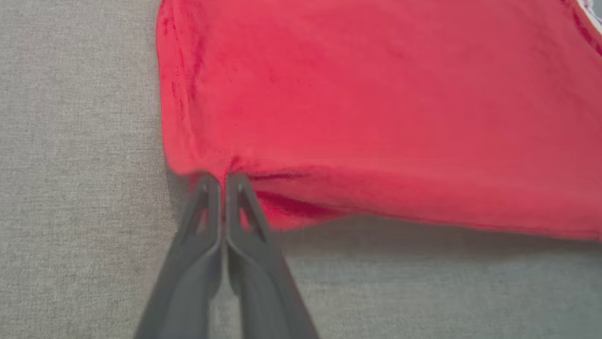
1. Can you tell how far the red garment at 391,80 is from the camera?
275 mm from the camera.
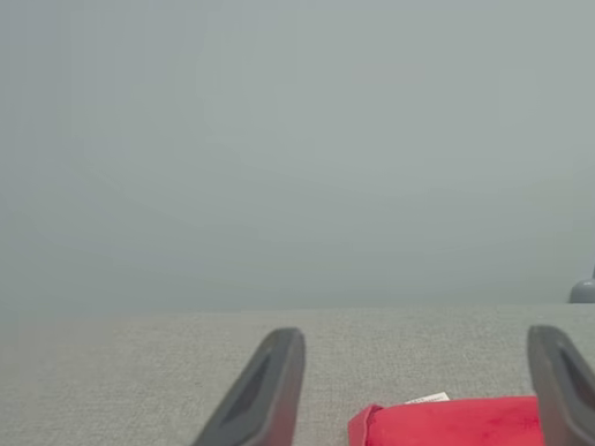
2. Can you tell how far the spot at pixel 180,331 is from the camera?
413 mm from the camera.
